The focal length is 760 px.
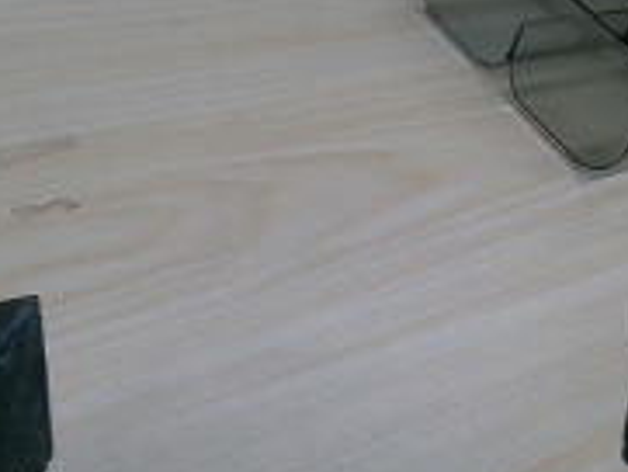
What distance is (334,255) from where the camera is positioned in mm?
223

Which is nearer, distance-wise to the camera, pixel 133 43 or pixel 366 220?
pixel 366 220

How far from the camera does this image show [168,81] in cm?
26.3

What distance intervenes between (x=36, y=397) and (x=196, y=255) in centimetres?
12.3

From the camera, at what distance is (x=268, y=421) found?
0.592ft

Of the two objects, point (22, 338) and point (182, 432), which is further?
point (182, 432)

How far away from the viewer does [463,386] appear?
7.83 inches

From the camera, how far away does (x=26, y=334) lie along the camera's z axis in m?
0.09

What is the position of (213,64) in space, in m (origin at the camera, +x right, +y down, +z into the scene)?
(-0.037, -0.061, 0.275)

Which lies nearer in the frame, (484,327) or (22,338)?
(22,338)

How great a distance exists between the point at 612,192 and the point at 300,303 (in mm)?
127

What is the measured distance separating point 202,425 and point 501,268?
10.5 cm

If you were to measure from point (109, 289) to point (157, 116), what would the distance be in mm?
75

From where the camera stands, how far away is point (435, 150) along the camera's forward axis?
265mm

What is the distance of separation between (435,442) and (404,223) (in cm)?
7.5

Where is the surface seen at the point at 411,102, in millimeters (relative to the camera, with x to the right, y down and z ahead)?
(35, -48, 281)

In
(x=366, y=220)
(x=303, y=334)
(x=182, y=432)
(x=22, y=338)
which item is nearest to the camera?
(x=22, y=338)

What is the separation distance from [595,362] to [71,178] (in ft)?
0.53

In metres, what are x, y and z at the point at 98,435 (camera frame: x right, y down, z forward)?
(-0.050, 0.046, 0.169)

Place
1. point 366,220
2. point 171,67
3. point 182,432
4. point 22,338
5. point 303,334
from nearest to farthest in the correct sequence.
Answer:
1. point 22,338
2. point 182,432
3. point 303,334
4. point 366,220
5. point 171,67

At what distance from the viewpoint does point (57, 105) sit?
9.62 inches

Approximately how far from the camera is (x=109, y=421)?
17.2 centimetres

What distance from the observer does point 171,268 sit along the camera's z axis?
0.679 feet
